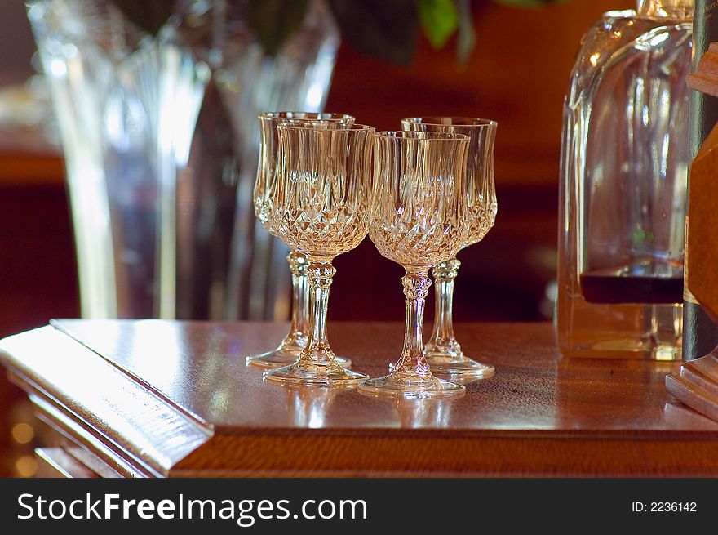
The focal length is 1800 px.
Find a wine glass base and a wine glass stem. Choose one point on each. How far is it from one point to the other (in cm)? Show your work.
Wine glass base: pixel (411, 387), depth: about 88.0 cm
Wine glass stem: pixel (414, 323), depth: about 89.1 cm
Offset in the image plane: about 3.1 cm
Depth offset = 89.1 - 88.0 = 1.1 cm
Total distance = sqrt(offset in the image plane^2 + depth offset^2) = sqrt(3.1^2 + 1.1^2) = 3.3 cm
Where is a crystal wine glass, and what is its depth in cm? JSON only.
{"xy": [417, 237], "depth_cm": 86.9}
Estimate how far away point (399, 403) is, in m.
0.854
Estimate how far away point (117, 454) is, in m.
0.840
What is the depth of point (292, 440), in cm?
80.1
